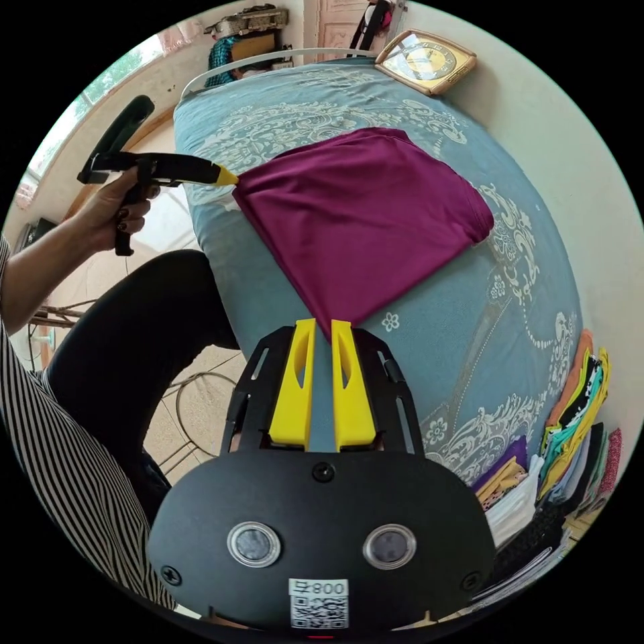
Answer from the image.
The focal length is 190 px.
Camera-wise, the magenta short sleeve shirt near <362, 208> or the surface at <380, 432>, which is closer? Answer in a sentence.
Between the magenta short sleeve shirt near <362, 208> and the surface at <380, 432>, the one more in the foreground is the surface at <380, 432>.
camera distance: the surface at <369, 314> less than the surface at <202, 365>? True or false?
true
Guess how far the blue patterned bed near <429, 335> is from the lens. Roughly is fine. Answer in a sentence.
The depth of the blue patterned bed near <429, 335> is 25 cm.
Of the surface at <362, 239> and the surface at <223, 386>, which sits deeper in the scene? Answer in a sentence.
Looking at the surface at <362, 239> and the surface at <223, 386>, the one further back is the surface at <223, 386>.
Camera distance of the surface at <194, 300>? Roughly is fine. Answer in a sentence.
The distance from the camera to the surface at <194, 300> is 23 cm.
